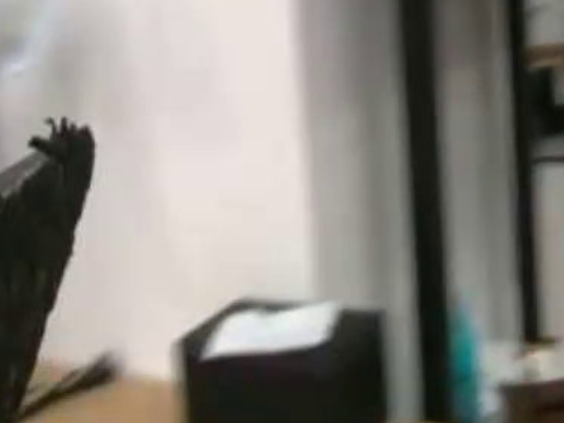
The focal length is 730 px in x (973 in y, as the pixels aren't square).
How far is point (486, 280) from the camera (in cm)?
127.1
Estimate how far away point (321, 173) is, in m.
0.87
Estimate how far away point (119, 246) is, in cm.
99.4
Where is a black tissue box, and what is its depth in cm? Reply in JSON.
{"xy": [286, 380], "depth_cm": 71.7}
